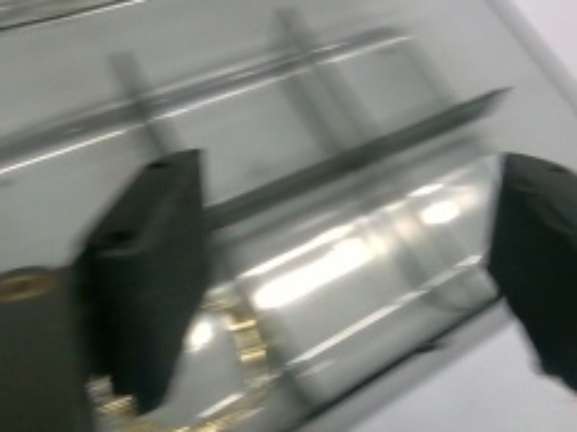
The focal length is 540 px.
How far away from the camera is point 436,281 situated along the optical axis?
7.09 inches

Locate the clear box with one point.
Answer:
(307, 105)

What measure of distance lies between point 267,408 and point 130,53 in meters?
0.131

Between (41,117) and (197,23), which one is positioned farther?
(197,23)

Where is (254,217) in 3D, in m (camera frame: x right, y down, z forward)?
(-0.011, 0.001, 0.177)

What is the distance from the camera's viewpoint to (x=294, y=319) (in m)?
0.165

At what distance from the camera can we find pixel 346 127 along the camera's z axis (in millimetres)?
201

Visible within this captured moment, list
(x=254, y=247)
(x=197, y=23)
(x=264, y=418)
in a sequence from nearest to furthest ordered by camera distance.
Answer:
(x=264, y=418) → (x=254, y=247) → (x=197, y=23)

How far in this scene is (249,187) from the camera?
18.2cm

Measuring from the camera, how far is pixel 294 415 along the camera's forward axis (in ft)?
0.500

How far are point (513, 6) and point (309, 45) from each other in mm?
109

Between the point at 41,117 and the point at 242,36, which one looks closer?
the point at 41,117

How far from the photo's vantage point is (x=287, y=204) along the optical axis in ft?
0.596

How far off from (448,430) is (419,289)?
0.149ft

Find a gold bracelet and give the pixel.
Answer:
[210, 403]

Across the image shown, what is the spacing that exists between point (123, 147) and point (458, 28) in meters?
0.153

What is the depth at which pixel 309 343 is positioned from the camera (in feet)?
0.533

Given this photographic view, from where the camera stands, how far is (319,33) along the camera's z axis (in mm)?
219

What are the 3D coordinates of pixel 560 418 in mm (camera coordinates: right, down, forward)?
(88, 66, 167)
